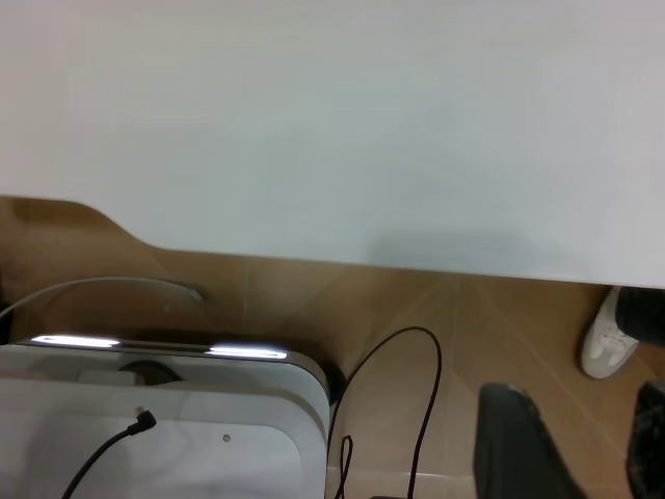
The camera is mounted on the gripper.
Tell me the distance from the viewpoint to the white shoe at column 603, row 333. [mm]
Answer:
1207
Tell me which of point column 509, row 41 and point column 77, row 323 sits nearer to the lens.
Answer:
point column 509, row 41
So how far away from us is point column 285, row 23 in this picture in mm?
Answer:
392
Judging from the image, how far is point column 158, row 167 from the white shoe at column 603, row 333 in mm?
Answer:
1045
